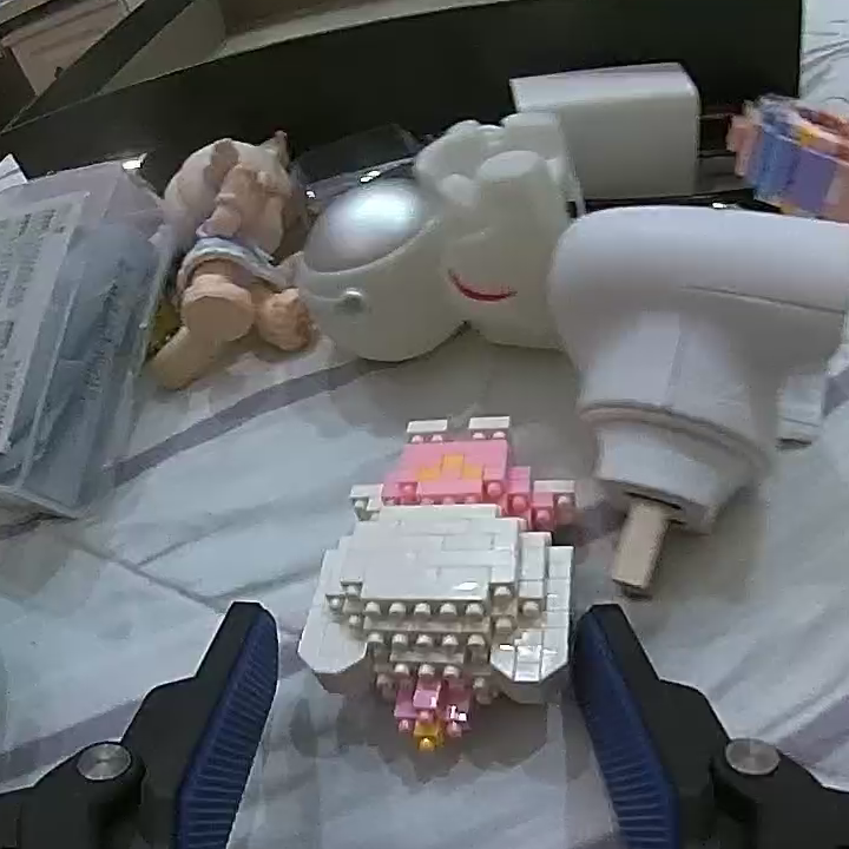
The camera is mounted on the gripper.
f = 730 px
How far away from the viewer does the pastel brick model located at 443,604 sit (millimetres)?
about 105 mm
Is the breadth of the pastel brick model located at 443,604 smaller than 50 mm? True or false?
true
